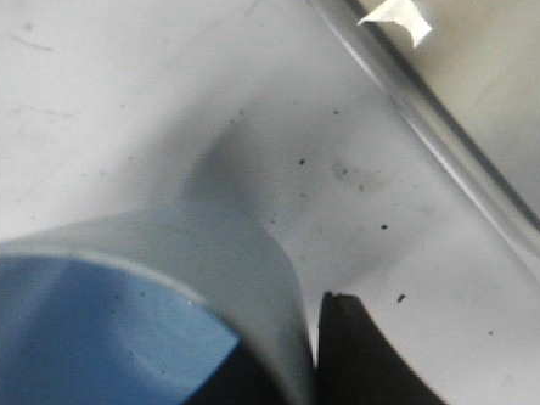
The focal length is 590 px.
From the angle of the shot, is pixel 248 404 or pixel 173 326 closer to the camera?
pixel 248 404

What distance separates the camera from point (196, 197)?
0.17 metres

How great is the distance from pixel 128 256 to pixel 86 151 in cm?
4.7

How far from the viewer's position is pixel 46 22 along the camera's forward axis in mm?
169

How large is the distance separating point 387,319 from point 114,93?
0.334ft

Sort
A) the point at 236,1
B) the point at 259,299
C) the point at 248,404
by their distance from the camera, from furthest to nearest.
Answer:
1. the point at 236,1
2. the point at 259,299
3. the point at 248,404

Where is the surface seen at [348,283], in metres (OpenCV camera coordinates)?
(0.023, 0.024, 0.174)

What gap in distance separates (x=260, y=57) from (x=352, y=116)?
30mm

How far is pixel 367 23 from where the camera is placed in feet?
0.41

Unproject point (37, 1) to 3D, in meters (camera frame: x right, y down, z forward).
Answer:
(-0.063, -0.054, 0.168)

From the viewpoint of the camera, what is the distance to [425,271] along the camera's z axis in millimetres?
171

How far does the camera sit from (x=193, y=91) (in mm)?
168

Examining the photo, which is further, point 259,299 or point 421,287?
point 421,287

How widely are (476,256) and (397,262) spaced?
0.074 ft

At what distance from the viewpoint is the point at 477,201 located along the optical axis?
143 mm

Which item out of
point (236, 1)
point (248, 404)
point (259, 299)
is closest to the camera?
point (248, 404)

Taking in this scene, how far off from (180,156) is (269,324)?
0.08 metres

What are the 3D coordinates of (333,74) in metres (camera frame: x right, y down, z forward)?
(0.017, -0.035, 0.162)

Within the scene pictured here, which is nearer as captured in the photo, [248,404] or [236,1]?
[248,404]

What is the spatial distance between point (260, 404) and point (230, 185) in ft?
0.33

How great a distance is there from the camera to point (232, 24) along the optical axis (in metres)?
0.16

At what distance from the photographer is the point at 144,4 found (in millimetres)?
165

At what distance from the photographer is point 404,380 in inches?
3.31
